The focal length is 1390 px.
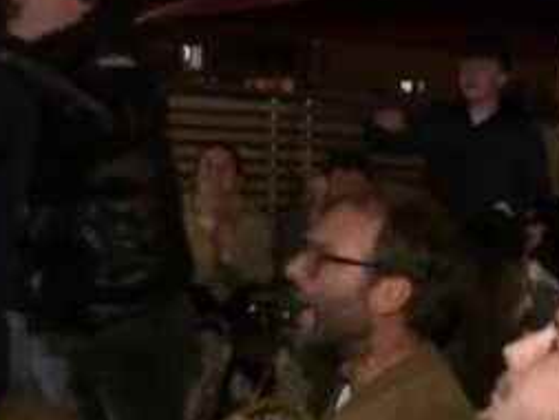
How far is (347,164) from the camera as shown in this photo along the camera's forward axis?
7.18m

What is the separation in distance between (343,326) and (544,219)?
2.94 metres

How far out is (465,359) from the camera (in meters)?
3.92

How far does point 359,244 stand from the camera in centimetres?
328

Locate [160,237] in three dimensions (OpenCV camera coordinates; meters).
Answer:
(-0.36, 0.08, 4.22)

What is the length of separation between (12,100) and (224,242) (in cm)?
452

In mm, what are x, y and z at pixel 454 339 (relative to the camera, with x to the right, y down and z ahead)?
(454, 337, 3623)

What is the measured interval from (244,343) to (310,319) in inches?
127

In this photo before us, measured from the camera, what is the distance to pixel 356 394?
2.96m

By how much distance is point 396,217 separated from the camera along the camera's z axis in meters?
3.32

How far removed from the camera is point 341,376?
11.9 feet

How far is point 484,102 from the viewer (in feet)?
22.1

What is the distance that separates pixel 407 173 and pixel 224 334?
12.8 feet

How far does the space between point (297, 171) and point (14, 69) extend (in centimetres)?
608

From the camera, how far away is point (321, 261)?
10.8ft

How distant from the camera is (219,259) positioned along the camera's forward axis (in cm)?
722

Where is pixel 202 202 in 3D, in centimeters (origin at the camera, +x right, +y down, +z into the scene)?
(-40, -4, 721)

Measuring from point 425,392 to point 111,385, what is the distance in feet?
5.24
